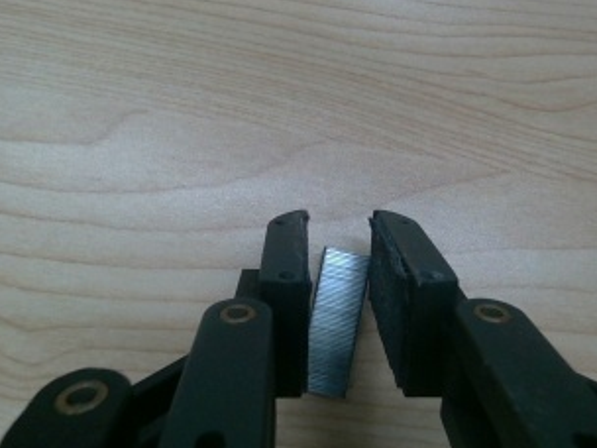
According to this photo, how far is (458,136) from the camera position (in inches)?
4.92

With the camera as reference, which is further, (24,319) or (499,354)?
(24,319)

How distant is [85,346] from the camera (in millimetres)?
113

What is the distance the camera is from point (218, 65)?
0.425 feet

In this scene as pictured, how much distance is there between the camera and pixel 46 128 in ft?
0.411

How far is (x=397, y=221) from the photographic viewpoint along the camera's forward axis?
0.094m

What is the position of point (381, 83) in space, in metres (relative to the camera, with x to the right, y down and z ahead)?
(0.025, -0.042, 0.128)

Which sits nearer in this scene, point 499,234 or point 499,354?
point 499,354

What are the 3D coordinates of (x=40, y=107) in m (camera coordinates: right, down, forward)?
(-0.076, -0.035, 0.127)

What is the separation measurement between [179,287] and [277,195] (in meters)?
0.037

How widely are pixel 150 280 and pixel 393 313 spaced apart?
0.068 m

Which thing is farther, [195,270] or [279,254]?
[195,270]

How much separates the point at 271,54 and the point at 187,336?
86 millimetres

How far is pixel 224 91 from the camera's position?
12.8 centimetres

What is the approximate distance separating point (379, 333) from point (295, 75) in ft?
0.257

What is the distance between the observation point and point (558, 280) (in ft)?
0.384

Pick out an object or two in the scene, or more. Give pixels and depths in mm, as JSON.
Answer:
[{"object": "short silver staple strip", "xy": [338, 319], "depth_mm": 107}]

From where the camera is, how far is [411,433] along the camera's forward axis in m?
0.109
